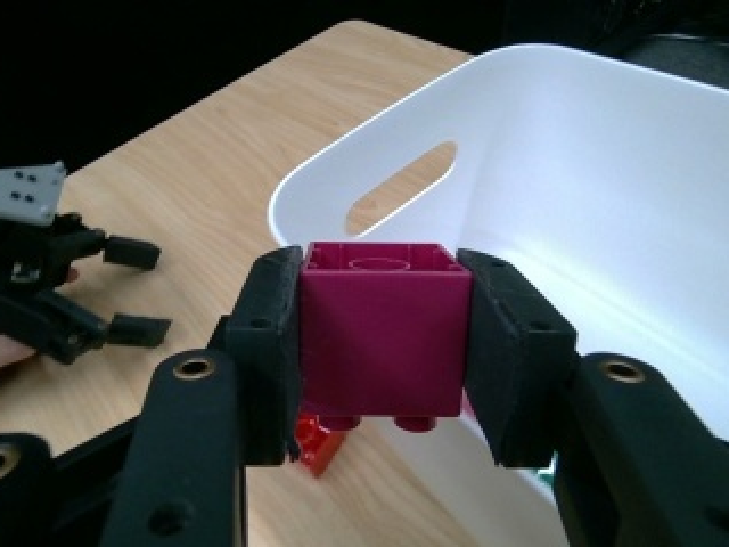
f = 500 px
how about pixel (509,60), is it farther than 40cm from the camera
=> No
how about pixel (399,388), is it farther than 20cm from the camera
=> No
how about pixel (372,475), is it farther than 40cm from the camera
=> No
how about pixel (438,311), is it farther than 6.4cm from the camera
=> Yes
how about pixel (67,308), is it farther than 50cm from the camera
=> No
how about pixel (256,470), is it farther than 10cm from the camera
=> Yes
